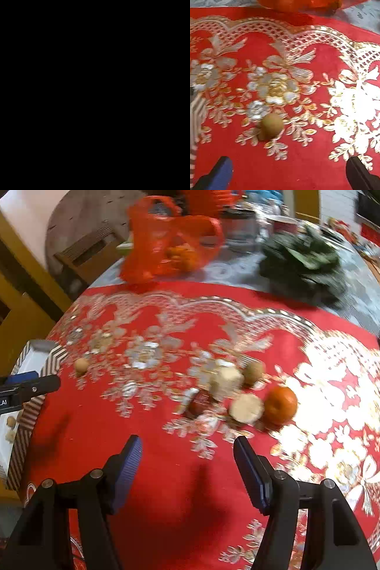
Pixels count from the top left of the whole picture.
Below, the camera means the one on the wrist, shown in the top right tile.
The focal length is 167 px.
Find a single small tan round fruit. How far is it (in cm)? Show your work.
Pixel: (271, 126)
Edges: (259, 126), (283, 126)
Size in the image = 283 - 259 = 24 px
Physical size ≈ 2.6 cm
Depth = focal length * physical size / size in the image = 167 * 2.6 / 24 = 18.1 cm
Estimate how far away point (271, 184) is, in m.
0.168
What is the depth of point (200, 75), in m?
0.209
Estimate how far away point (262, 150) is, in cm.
18.0
